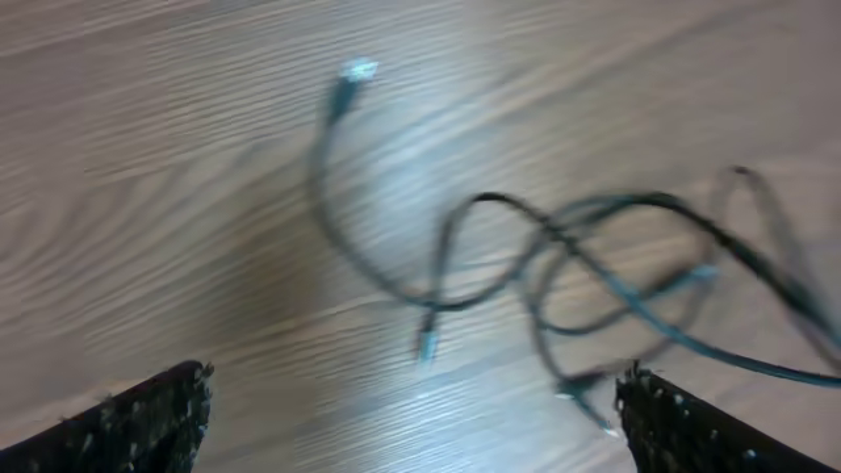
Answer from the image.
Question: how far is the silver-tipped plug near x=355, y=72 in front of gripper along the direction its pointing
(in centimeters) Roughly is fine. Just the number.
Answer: 23

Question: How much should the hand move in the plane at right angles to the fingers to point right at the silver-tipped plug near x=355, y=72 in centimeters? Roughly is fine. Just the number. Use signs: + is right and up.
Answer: (-4, +5)

